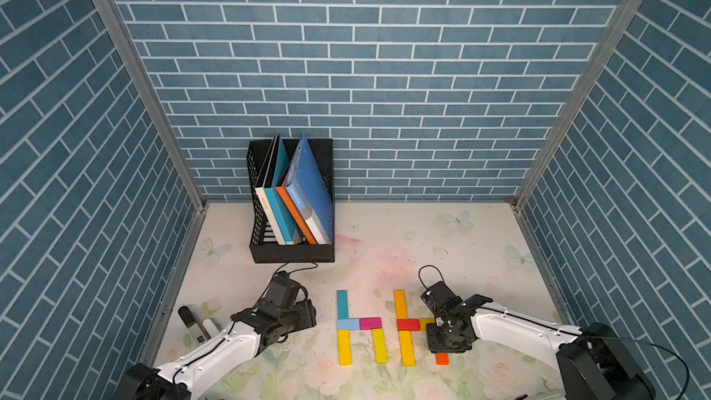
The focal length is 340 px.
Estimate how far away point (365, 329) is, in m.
0.925
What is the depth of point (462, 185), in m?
1.231
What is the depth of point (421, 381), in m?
0.842
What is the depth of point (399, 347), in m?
0.896
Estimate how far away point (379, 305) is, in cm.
98.0
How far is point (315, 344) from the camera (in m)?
0.903
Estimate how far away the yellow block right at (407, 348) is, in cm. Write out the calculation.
Actual size ≈ 9.3 cm
Edge pixels: (405, 330), (409, 366)
Size in the image = √((409 − 405)² + (366 − 330)²) = 36 px
Depth = focal length × actual size ÷ size in the image = 340 × 9.3 ÷ 36 = 87.8 cm
